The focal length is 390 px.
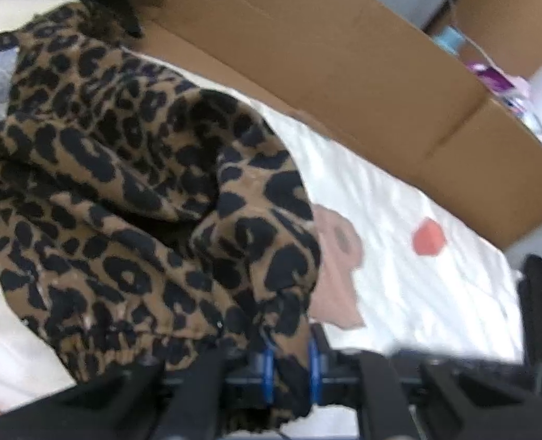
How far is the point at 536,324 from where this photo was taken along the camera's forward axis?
401 millimetres

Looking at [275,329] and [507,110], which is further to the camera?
[507,110]

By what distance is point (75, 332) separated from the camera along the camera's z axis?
0.175 metres

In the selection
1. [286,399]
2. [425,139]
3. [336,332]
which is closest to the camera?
[286,399]

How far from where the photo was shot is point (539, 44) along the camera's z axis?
604 mm

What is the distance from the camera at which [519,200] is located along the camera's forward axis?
1.646 feet

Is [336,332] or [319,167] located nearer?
[336,332]

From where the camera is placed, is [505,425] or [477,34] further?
[477,34]

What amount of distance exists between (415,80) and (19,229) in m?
0.507

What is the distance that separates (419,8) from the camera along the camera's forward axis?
46.8cm

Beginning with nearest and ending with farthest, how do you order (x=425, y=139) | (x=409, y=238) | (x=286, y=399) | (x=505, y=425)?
1. (x=505, y=425)
2. (x=286, y=399)
3. (x=409, y=238)
4. (x=425, y=139)

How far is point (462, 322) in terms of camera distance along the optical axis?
1.224ft

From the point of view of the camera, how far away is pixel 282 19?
1.725 feet

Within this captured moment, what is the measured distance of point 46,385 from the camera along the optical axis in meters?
0.184

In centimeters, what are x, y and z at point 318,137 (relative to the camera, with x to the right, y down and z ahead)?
(5.8, -10.4, 47.6)

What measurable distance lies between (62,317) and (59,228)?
0.050 m

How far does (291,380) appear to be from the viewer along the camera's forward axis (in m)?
0.111

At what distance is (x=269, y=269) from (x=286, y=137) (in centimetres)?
32.5

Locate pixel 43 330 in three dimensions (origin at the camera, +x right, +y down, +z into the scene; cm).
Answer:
(-11.9, 5.6, 17.2)

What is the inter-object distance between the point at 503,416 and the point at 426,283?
0.353 m

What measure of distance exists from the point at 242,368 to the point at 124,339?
0.106 meters

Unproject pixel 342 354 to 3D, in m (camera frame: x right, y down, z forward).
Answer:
(0.020, 0.037, 0.103)

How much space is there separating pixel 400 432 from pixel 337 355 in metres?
0.046
